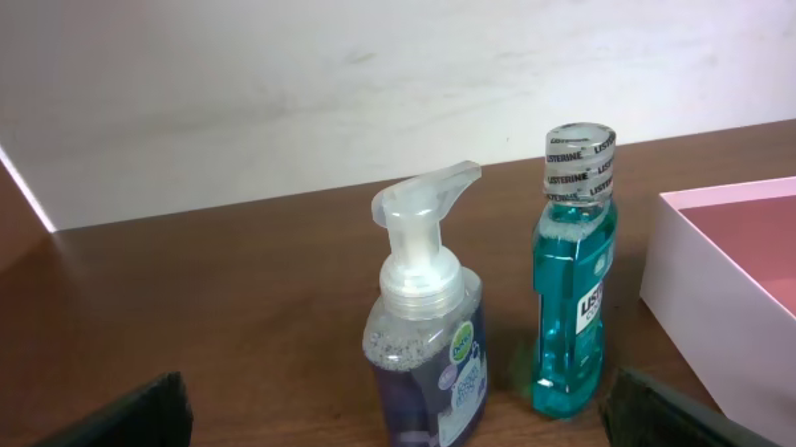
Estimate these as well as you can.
A tool is carried from the soap pump bottle at (427, 346) straight over to the teal mouthwash bottle at (575, 287). Does it head right or left in the picture?
1) right 2) left
1)
With image x growing to the right, if the target is the teal mouthwash bottle at (575, 287) and the gripper is at the soap pump bottle at (427, 346), is the error (target x minus gripper x) positive or negative?
1) positive 2) negative
1)
